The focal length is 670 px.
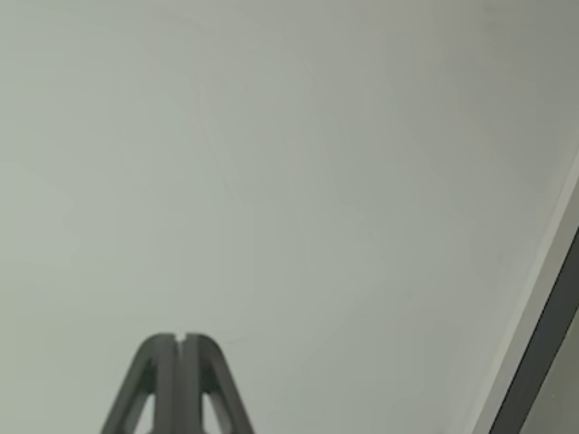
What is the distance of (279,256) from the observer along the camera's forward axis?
68.9 cm

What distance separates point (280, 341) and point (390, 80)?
0.960 ft

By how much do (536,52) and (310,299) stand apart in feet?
1.02

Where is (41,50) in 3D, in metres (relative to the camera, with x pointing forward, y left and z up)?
(0.569, 0.215, 0.144)

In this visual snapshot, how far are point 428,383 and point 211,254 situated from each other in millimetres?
312

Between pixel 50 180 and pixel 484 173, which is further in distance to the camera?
pixel 484 173

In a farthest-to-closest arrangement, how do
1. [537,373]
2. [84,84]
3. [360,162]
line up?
[537,373], [360,162], [84,84]

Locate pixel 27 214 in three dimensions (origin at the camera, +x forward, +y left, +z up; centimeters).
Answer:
(62.2, 25.5, 0.5)

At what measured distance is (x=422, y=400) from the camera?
800mm

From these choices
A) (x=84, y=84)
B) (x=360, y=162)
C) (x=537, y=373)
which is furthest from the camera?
(x=537, y=373)

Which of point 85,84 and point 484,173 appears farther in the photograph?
point 484,173

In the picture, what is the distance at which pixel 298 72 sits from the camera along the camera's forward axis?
0.62 metres

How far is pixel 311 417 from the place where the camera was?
0.78 metres

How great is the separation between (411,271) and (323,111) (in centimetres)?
20.2

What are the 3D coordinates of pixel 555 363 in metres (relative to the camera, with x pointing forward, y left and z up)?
(0.805, -0.308, -0.173)

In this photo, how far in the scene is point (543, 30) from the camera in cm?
64.7

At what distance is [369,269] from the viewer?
2.344 ft

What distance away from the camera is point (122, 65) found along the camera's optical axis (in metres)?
0.59

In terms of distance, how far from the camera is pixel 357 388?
0.78m

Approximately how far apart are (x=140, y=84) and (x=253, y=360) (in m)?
0.32

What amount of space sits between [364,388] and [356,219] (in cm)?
21.8

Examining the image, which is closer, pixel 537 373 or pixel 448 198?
pixel 448 198

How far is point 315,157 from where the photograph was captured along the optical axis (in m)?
0.65
